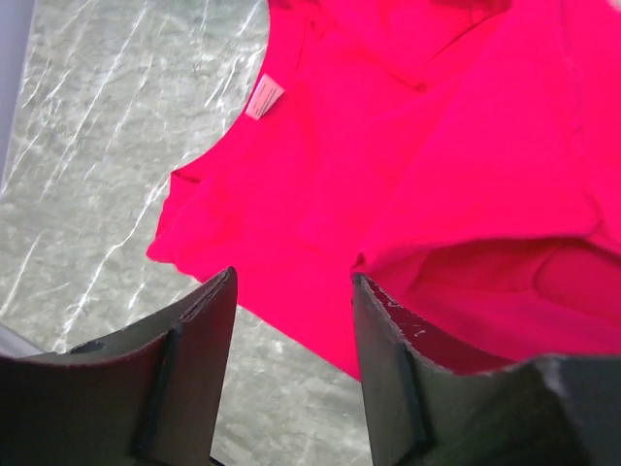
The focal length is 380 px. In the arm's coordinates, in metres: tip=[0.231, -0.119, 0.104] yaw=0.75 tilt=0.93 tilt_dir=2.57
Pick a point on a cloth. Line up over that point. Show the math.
Cloth: at (434, 155)
Spot straight below the gripper: (346, 265)
Gap right in the image ≈ 0.052 m
Gap up in the image ≈ 0.061 m
Image right, in the arm's axes = (cos(yaw), sin(yaw)) = (cos(0.75), sin(0.75)) = (0.732, 0.682)
Image up, in the arm's axes = (-sin(yaw), cos(yaw)) = (-0.682, 0.732)
Move = gap right × image right + gap up × image up = 0.052 × (0.732, 0.682) + 0.061 × (-0.682, 0.732) = (-0.004, 0.080) m
Goal = tip + move = (0.231, -0.119) + (-0.004, 0.080) = (0.227, -0.039) m
Length of the move = √((-0.004)² + 0.080²) = 0.080 m
Lined up before the move (within 0.02 m)? 0.080 ≥ 0.02, so no
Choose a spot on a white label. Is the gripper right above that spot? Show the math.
White label: at (268, 91)
Spot straight below the gripper: (346, 265)
Gap right in the image ≈ -0.044 m
Gap up in the image ≈ 0.107 m
Image right, in the arm's axes = (cos(yaw), sin(yaw)) = (cos(0.75), sin(0.75)) = (0.732, 0.682)
Image up, in the arm's axes = (-sin(yaw), cos(yaw)) = (-0.682, 0.732)
Move = gap right × image right + gap up × image up = -0.044 × (0.732, 0.682) + 0.107 × (-0.682, 0.732) = (-0.105, 0.048) m
Goal = tip + move = (0.231, -0.119) + (-0.105, 0.048) = (0.126, -0.071) m
Length of the move = √((-0.105)² + 0.048²) = 0.115 m
Lined up (within 0.02 m)? 0.115 ≥ 0.02, so no
